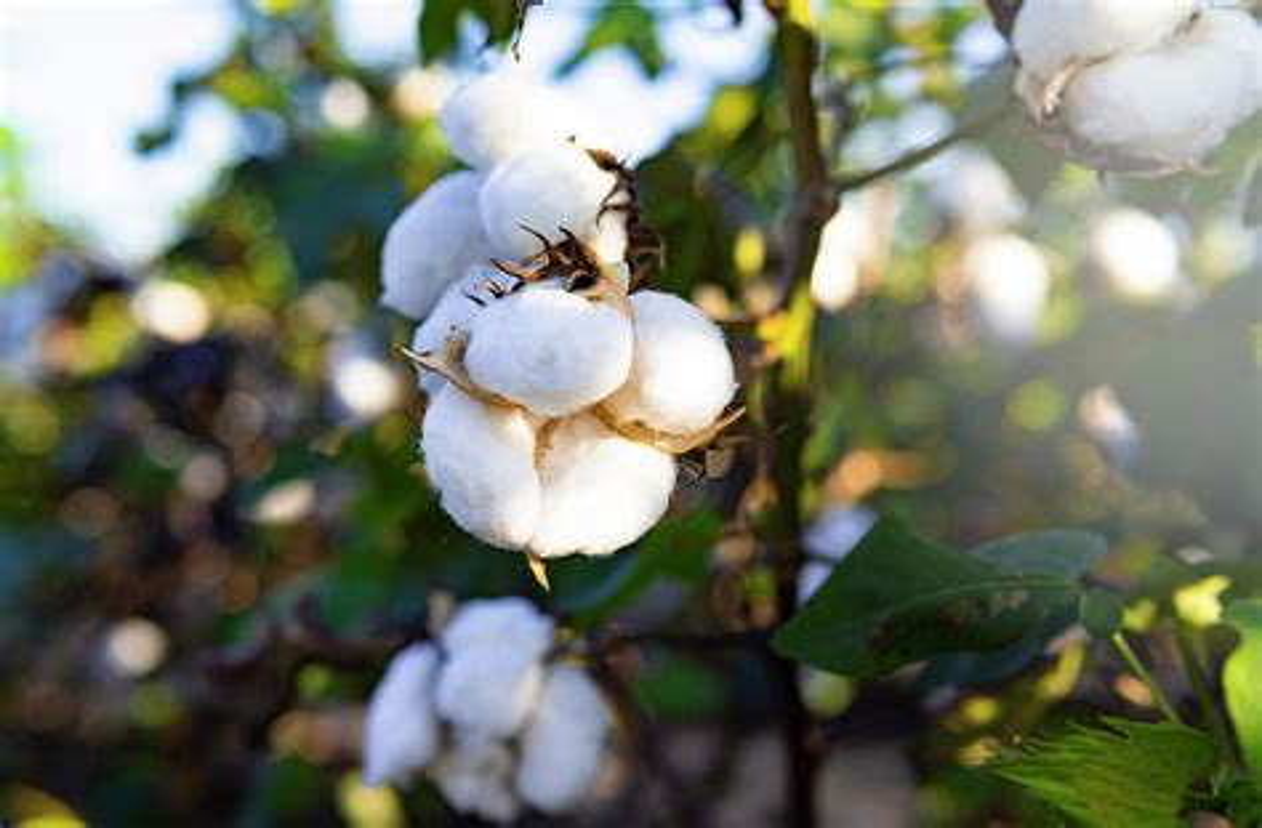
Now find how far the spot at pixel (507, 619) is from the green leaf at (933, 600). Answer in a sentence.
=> Taking depth into account, the green leaf at (933, 600) and the spot at pixel (507, 619) are 14.2 centimetres apart.
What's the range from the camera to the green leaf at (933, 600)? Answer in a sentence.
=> Looking through the camera, the green leaf at (933, 600) is about 52.8 centimetres away.
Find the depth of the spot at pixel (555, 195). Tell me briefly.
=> The depth of the spot at pixel (555, 195) is 46.6 centimetres.
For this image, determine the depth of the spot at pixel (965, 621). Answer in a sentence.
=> The picture puts the spot at pixel (965, 621) at a depth of 52.8 centimetres.
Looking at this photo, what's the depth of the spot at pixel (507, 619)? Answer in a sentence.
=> The spot at pixel (507, 619) is at a depth of 63.0 centimetres.
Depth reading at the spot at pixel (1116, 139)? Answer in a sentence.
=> From the lens, the spot at pixel (1116, 139) is about 48.4 centimetres away.
